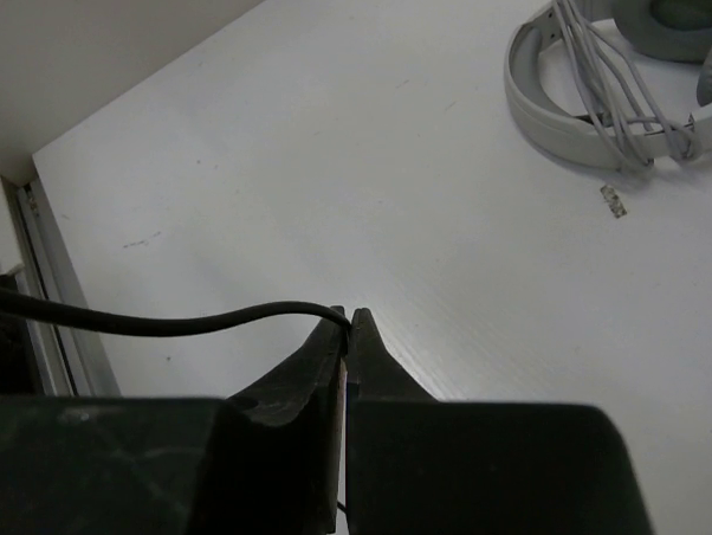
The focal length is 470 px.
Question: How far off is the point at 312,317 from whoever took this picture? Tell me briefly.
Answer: The depth is 0.359 m.

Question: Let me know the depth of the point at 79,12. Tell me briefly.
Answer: Looks like 0.527 m.

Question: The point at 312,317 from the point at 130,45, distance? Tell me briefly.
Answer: roughly 0.460 m

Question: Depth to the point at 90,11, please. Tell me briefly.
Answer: 0.532 m from the camera.

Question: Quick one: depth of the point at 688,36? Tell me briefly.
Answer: It's about 0.368 m away.

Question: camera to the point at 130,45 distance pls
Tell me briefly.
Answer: It's roughly 0.579 m from the lens.

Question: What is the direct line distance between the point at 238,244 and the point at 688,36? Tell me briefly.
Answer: Around 0.418 m.

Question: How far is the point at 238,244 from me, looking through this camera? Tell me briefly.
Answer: It's 0.418 m away.

